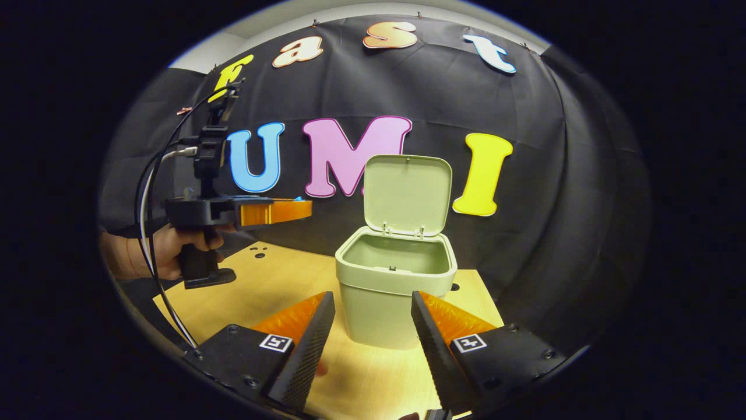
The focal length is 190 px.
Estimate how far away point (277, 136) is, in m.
0.535
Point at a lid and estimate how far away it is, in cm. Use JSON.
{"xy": [408, 179], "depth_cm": 38.5}
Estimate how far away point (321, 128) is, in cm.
51.2
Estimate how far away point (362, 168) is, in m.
0.550
